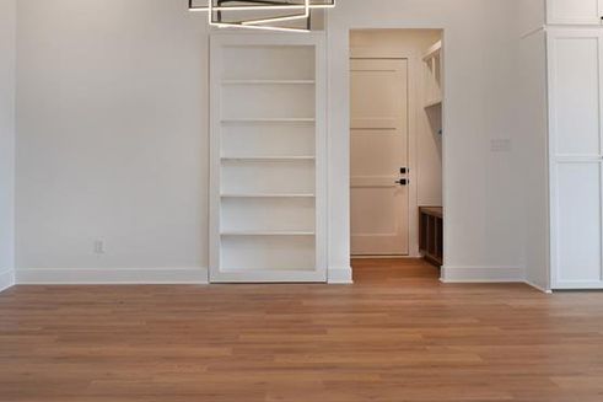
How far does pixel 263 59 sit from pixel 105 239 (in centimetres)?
241

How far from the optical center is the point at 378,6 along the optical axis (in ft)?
21.5

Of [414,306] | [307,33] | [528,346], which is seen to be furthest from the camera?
[307,33]

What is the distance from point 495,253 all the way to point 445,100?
1.61 metres

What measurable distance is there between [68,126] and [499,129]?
430 cm

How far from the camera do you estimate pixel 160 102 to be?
6465mm

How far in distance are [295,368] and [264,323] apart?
1.10 metres

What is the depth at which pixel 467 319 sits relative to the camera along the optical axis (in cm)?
512

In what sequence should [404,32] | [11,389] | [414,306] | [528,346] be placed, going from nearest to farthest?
[11,389] < [528,346] < [414,306] < [404,32]

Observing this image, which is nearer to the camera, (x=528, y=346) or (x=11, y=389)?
(x=11, y=389)

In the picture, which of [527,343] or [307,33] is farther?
[307,33]

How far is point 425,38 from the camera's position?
8460 mm

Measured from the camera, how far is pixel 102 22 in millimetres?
6393

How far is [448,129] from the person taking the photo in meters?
6.65

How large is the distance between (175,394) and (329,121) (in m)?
3.72

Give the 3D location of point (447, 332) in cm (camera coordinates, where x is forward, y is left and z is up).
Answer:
(471, -100, -89)

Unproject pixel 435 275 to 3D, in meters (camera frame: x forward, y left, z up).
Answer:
(7.09, -1.39, -0.77)

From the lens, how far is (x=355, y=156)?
8.58 metres

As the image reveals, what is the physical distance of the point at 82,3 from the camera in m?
6.37

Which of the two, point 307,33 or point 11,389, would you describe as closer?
point 11,389

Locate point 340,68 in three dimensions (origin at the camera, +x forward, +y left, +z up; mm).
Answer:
(6545, -390, 1326)

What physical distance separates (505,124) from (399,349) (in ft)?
10.9

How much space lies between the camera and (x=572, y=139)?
20.3 ft
